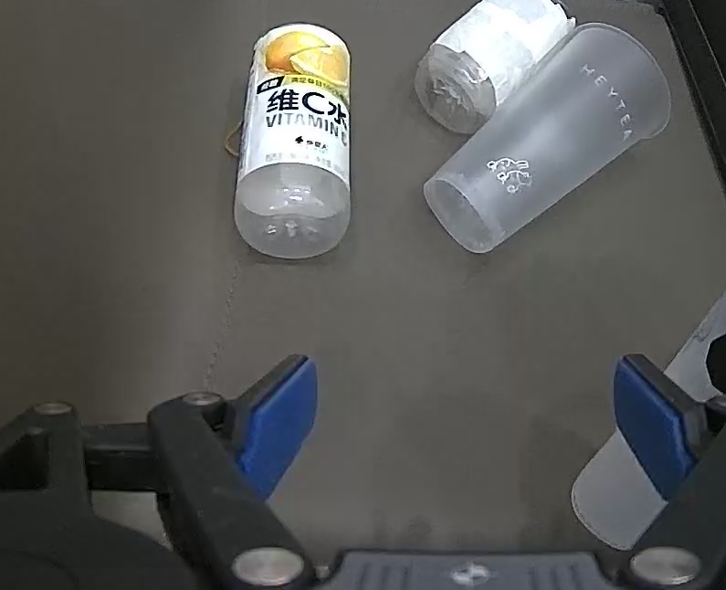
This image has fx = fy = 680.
front-most of the vitamin drink bottle, the spot at pixel x=246, y=518:
the spot at pixel x=246, y=518
depth of the spot at pixel x=272, y=547:
67 mm
depth reading for the brown worktop at x=437, y=327:
310 mm
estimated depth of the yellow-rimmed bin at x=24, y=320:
no yellow-rimmed bin in this image
